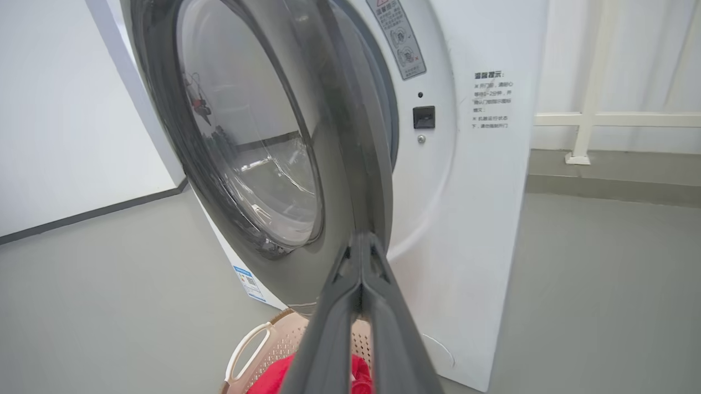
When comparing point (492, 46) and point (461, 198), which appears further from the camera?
point (461, 198)

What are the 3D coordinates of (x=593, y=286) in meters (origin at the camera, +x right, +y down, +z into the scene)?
(0.495, 0.183, 0.537)

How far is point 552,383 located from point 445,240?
13.23 inches

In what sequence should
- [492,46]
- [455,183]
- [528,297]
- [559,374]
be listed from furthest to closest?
[528,297]
[559,374]
[455,183]
[492,46]

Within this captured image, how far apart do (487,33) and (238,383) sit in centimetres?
53.5

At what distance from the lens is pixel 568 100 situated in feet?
2.676

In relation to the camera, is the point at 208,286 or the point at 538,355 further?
the point at 208,286

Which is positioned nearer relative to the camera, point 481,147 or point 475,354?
point 481,147

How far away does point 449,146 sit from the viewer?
262mm

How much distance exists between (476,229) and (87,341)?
3.039 ft

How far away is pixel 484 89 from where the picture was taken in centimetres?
21.4

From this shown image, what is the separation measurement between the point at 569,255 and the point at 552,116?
1.471 feet

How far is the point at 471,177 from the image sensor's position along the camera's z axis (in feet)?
0.837

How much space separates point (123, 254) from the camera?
99.6 cm

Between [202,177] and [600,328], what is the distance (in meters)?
0.744

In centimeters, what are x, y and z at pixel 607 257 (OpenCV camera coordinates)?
(57.6, 13.6, 59.1)

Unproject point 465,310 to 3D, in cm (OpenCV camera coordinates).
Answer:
(14.7, 14.6, 34.7)

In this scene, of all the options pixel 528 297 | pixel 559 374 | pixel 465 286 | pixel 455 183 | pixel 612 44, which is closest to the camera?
pixel 455 183

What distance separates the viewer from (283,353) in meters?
0.484

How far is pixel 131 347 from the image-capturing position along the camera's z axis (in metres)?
0.620

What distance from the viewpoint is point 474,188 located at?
0.852 ft

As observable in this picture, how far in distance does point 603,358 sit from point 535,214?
42.0 centimetres

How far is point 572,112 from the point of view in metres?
0.821
